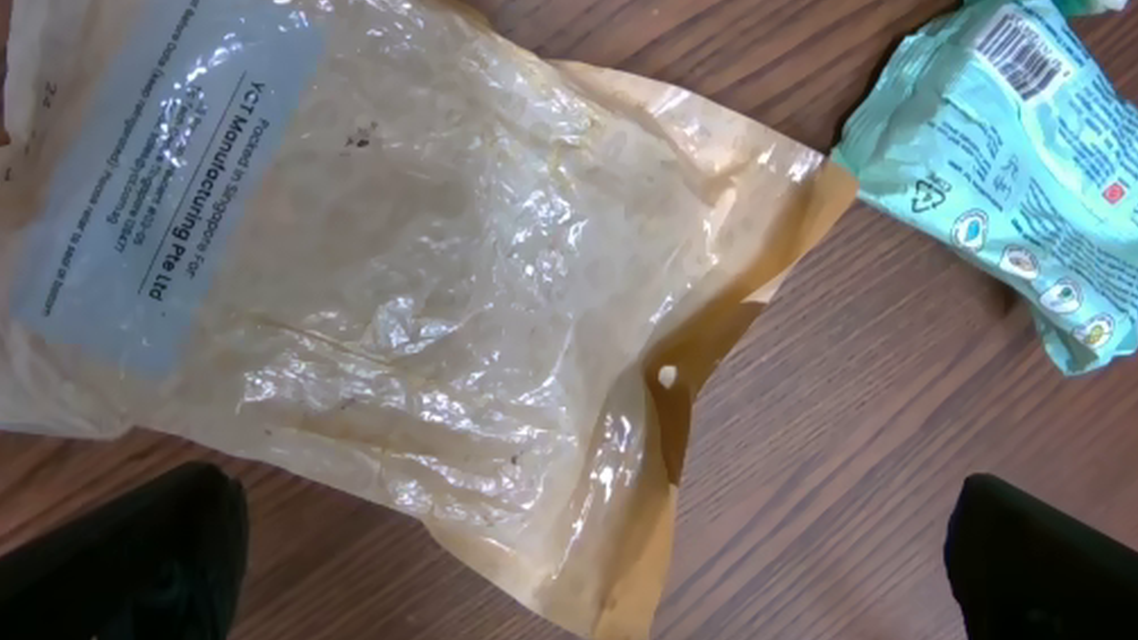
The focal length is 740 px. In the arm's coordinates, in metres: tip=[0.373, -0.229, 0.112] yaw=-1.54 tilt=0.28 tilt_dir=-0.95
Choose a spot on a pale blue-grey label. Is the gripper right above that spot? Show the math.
Pale blue-grey label: at (197, 93)
Going straight down, the gripper lands at: (506, 289)
Gap right in the image ≈ -0.059 m
Gap up in the image ≈ 0.046 m
Image right, in the arm's axes = (cos(yaw), sin(yaw)) = (cos(-1.54), sin(-1.54)) = (0.031, -1.000)
Image up, in the arm's axes = (-sin(yaw), cos(yaw)) = (1.000, 0.031)
Move = gap right * image right + gap up * image up = -0.059 * (0.031, -1.000) + 0.046 * (1.000, 0.031) = (0.044, 0.060) m
Goal = tip + move = (0.373, -0.229) + (0.044, 0.060) = (0.417, -0.169) m
Distance to move = sqrt(0.044^2 + 0.060^2) = 0.074 m
Lined up (within 0.02 m)? 0.074 >= 0.02, so no
